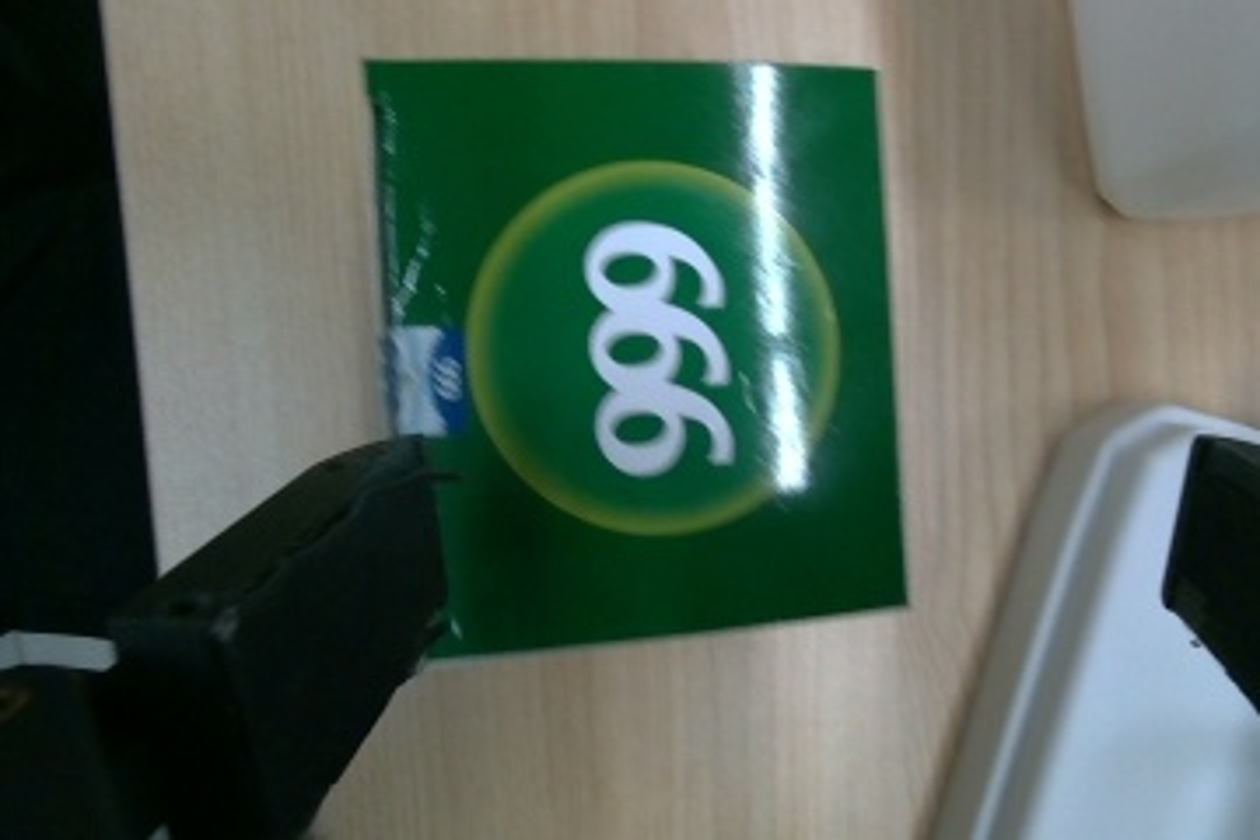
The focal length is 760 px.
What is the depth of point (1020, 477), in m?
0.20
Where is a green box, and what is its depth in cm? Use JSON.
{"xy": [635, 236], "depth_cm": 10.9}
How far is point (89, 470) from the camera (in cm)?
24.3
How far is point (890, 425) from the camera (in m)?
0.12
